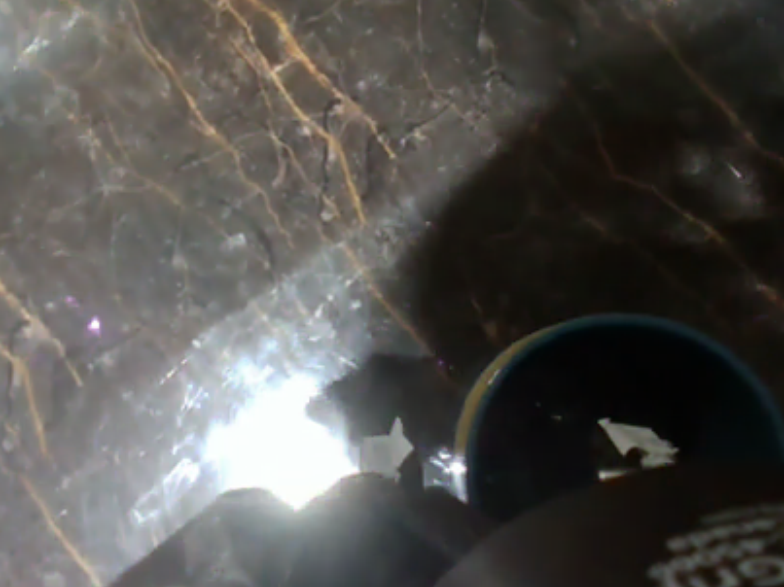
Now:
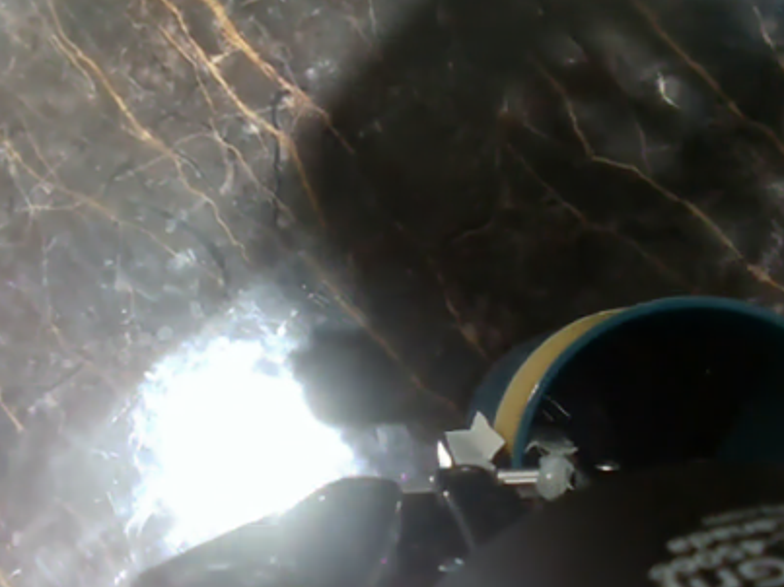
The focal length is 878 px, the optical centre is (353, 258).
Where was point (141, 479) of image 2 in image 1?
[182, 437]
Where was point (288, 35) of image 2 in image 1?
[344, 51]
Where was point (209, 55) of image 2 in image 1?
[271, 64]
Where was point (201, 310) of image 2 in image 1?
[247, 288]
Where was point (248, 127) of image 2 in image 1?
[301, 129]
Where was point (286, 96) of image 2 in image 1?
[338, 104]
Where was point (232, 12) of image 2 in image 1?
[295, 28]
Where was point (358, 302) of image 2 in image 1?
[390, 292]
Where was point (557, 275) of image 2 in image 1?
[575, 280]
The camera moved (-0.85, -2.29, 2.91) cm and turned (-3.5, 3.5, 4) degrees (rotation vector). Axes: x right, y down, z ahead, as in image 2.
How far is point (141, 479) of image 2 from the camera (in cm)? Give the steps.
In image 1: (182, 437)
Lens distortion: small
With the camera's turn undone = (182, 437) rotated by (3.5, -3.5, -4) degrees = (139, 397)
Parallax in y = 397 - 479 = -82 px
Pixels from centre = 397 - 258 = 139 px
Depth = (focal length * move down - pixels from centre * move ahead) / parallax = (878 * (-2.29) - 139 * 2.91) / (-82) = (-2010.62 - 404.49) / (-82) = -2415.11 / (-82) = 29.5 cm
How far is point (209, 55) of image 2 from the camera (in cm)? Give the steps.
In image 1: (271, 64)
Lens distortion: small
With the camera's turn undone = (271, 64) rotated by (3.5, -3.5, -4) degrees = (199, 13)
Parallax in y = 13 - 55 = -42 px
Pixels from centre = 13 - 258 = -245 px
Depth = (focal length * move down - pixels from centre * move ahead) / parallax = (878 * (-2.29) - (-245) * 2.91) / (-42) = (-2010.62 - (-712.95)) / (-42) = -1297.67 / (-42) = 30.9 cm
